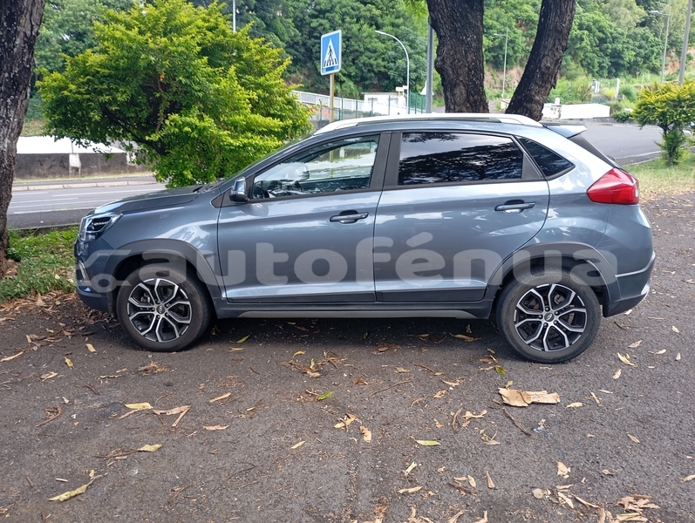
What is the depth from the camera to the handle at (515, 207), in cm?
339.8
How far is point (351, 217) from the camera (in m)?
3.508
